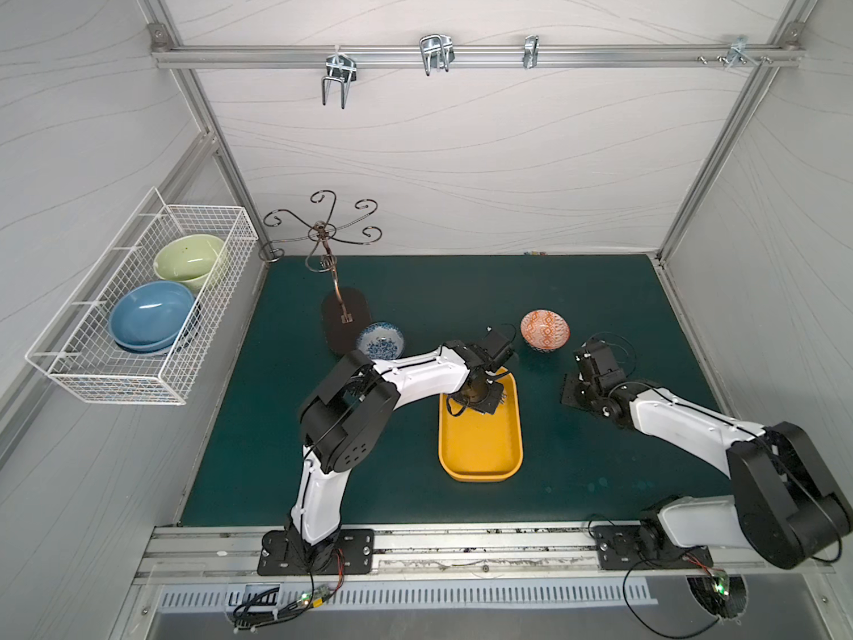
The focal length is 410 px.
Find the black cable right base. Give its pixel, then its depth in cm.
(632, 561), 74.0 cm
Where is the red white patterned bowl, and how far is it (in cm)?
(545, 329), 105.8 cm
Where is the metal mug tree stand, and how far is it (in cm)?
(323, 233), 83.9 cm
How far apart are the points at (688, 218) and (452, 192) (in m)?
0.657
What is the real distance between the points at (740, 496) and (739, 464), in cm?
4.2
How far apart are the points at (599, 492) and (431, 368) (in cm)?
48.5
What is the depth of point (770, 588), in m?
0.727
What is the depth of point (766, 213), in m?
0.884
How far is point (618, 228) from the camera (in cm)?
120.0
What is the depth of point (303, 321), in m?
1.085
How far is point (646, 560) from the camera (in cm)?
73.3
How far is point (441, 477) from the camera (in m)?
0.798
